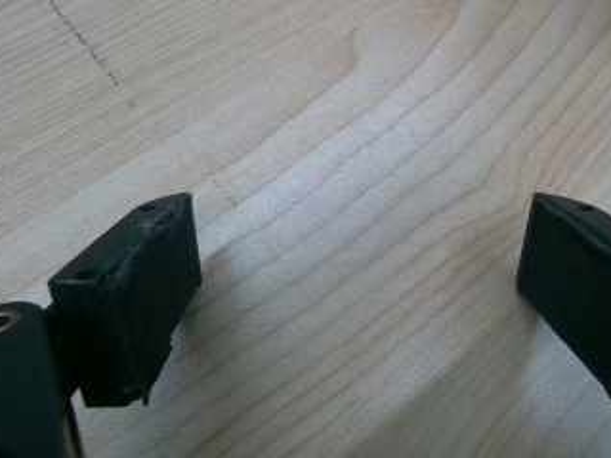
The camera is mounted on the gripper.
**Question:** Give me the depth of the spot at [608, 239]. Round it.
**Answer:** ~6 cm

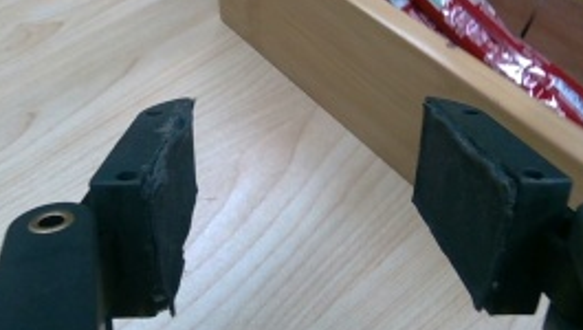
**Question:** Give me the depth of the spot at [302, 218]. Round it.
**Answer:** ~22 cm

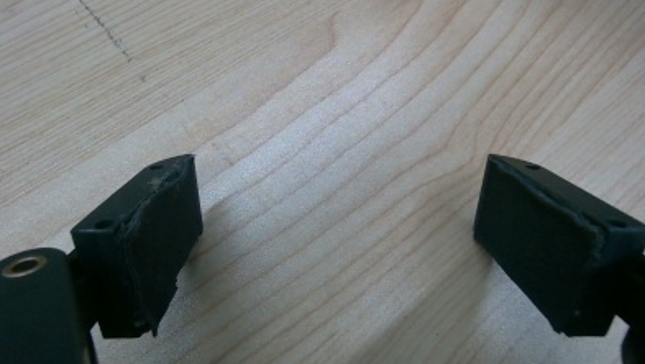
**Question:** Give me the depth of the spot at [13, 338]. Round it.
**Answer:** ~5 cm

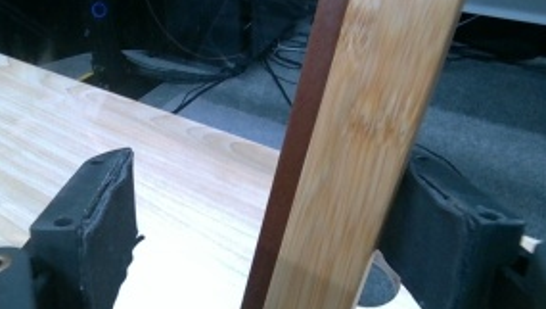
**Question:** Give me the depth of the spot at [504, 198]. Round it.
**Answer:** ~124 cm

